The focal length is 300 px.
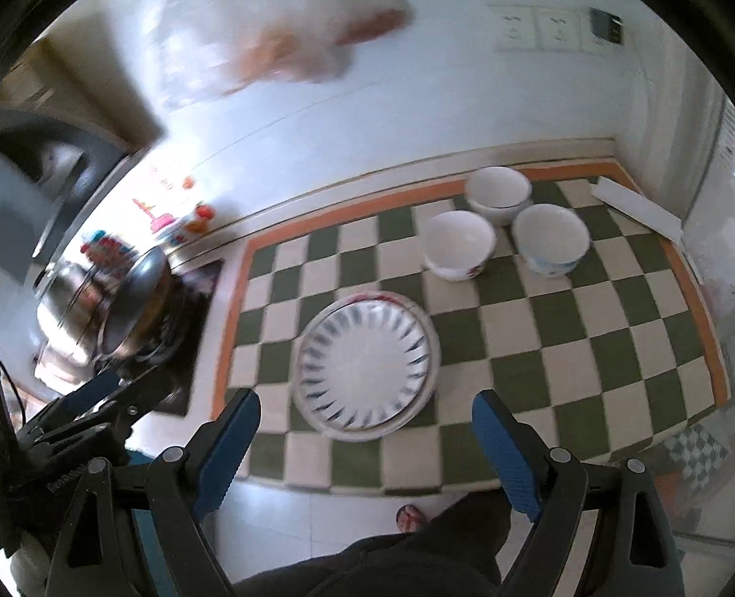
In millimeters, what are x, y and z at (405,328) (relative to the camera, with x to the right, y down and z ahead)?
(52, 40, 405)

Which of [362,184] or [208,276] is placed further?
[208,276]

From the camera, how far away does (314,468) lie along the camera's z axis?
0.373 m

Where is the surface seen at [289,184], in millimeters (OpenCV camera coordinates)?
(-171, -253, 614)

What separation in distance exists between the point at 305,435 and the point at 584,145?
78.6 cm

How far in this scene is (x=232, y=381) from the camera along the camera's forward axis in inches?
19.73

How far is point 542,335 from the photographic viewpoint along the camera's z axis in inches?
14.26

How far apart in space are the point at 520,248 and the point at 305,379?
356mm

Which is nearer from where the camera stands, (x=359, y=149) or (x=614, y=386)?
(x=614, y=386)

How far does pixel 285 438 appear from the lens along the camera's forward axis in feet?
1.352

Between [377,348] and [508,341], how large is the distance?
0.605 feet

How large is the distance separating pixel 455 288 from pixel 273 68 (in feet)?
1.374

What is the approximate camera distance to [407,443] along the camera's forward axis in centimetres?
35.4

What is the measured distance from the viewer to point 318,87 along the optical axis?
425 mm

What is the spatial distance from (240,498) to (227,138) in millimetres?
1495

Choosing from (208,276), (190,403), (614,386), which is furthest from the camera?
(208,276)

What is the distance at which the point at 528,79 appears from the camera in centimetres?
37.7

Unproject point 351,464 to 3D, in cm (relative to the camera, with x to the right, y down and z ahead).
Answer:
(-2.2, 22.3, 36.2)

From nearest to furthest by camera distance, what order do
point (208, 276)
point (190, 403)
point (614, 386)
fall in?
point (614, 386), point (190, 403), point (208, 276)

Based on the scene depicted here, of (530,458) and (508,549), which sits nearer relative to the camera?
(530,458)

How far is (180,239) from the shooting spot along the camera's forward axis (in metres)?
0.735

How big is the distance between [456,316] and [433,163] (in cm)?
33.5

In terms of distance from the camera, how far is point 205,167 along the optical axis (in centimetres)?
54.9
